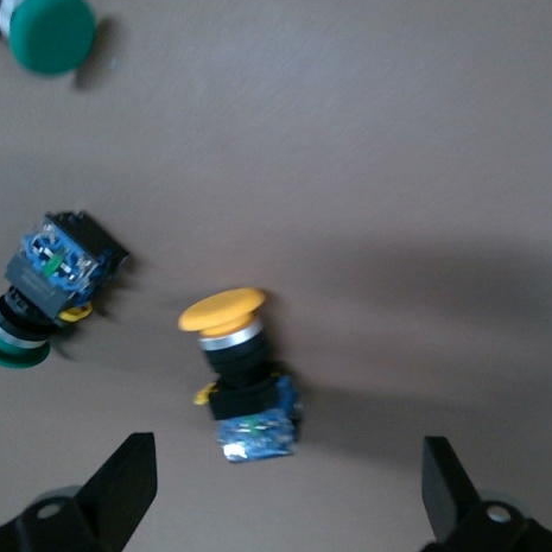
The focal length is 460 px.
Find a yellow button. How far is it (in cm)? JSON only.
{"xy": [227, 312], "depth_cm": 20.5}
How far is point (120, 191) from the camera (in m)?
0.225
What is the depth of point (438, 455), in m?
0.133
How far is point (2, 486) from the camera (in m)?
0.280
